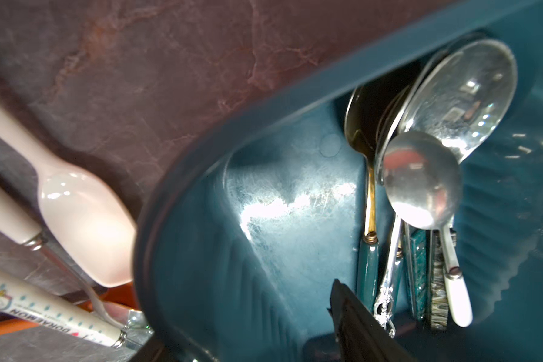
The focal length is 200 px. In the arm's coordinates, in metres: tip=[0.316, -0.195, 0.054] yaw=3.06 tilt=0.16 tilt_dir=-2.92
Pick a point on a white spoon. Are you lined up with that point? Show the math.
White spoon: pixel (84, 213)
Where the gripper would land: (260, 238)
Offset right in the picture ≈ -0.085 m
Offset up in the picture ≈ 0.032 m
Picture right, in the arm's axes = (cos(yaw), sin(yaw)) = (cos(3.06), sin(3.06)) = (-0.997, 0.082)
Picture up, in the arm's axes = (-sin(yaw), cos(yaw)) = (-0.082, -0.997)
Move = offset right × picture right + offset up × picture up = -0.085 × (-0.997, 0.082) + 0.032 × (-0.082, -0.997) = (0.082, -0.039) m
Goal = tip + move = (0.316, -0.195) + (0.082, -0.039) = (0.398, -0.234) m
Distance to move = √(0.082² + (-0.039)²) = 0.091 m
Lined up (within 0.02 m)? 0.091 ≥ 0.02, so no
